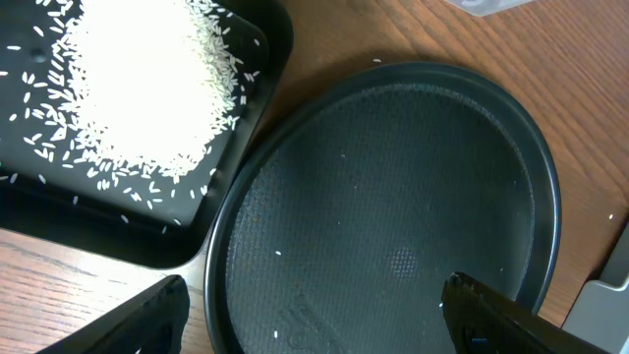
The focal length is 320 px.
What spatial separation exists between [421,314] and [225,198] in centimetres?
23.3

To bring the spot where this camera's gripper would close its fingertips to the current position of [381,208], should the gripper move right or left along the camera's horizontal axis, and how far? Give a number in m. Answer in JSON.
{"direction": "right", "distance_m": 0.059}

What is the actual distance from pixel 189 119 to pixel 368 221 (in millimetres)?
171

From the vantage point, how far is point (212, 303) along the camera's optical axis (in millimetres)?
249

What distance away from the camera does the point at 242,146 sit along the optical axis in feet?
0.787

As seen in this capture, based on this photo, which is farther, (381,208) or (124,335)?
(381,208)

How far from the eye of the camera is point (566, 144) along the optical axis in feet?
1.147

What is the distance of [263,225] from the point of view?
25.9 cm

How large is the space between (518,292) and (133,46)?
44.1cm

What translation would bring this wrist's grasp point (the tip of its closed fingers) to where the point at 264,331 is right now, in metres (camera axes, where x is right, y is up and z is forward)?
(-0.045, -0.102, 0.184)

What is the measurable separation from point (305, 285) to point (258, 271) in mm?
44

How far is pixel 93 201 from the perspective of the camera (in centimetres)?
22.0

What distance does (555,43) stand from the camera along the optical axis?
12.57 inches

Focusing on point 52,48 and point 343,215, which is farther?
point 343,215

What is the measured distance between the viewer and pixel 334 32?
0.251 metres

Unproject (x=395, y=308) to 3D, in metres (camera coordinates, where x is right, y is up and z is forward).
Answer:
(0.078, -0.130, 0.316)

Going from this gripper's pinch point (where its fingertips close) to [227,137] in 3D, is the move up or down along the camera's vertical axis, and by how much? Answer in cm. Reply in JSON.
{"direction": "up", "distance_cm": 6.4}

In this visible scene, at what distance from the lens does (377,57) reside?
0.266m

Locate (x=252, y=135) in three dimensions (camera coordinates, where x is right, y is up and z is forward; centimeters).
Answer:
(-4.9, 3.2, 24.1)

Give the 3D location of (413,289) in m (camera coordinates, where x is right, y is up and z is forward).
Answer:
(0.096, -0.112, 0.318)

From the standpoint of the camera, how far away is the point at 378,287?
1.001 feet

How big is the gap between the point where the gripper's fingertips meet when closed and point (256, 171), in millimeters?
164

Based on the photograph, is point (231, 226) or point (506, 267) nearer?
point (231, 226)

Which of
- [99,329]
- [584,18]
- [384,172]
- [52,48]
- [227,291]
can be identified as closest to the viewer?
[99,329]

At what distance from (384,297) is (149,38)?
291 mm

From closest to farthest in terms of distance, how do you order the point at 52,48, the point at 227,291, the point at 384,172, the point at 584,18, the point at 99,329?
the point at 99,329 < the point at 52,48 < the point at 227,291 < the point at 384,172 < the point at 584,18

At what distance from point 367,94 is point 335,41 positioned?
0.049 metres
